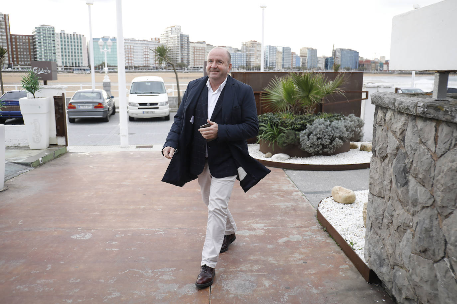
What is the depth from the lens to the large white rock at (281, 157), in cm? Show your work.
Edges: (271, 157), (289, 156)
Real span parallel to the image plane ≈ 37.9 cm
Apparent span = √((289 − 271)² + (157 − 156)²) = 18 px
Focal length ≈ 380 px
Distance = focal length × real span ÷ apparent span = 380 × 37.9 ÷ 18 = 800.1 cm
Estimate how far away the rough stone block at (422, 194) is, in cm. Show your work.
Edges: (411, 177), (411, 214)
Real span parallel to the image plane ≈ 23.3 cm
Apparent span = 214 − 177 = 37 px
Distance = focal length × real span ÷ apparent span = 380 × 23.3 ÷ 37 = 239.3 cm
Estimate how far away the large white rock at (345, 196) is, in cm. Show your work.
Edges: (331, 191), (355, 199)
Real span parallel to the image plane ≈ 32.3 cm
Apparent span = √((355 − 331)² + (199 − 191)²) = 25 px
Distance = focal length × real span ÷ apparent span = 380 × 32.3 ÷ 25 = 491.0 cm
